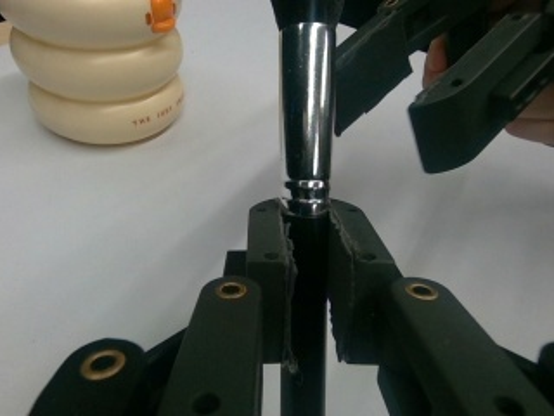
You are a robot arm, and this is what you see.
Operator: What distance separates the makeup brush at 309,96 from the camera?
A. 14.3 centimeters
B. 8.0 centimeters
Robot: B
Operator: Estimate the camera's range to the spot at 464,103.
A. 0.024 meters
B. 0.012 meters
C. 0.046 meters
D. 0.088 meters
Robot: D
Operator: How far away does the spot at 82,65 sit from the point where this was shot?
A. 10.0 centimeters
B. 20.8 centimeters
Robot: B
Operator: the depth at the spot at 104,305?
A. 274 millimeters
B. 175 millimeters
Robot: B
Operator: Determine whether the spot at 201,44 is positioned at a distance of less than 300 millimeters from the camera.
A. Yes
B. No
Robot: B
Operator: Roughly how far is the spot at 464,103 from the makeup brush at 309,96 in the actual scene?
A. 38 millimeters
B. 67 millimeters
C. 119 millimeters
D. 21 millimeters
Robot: A
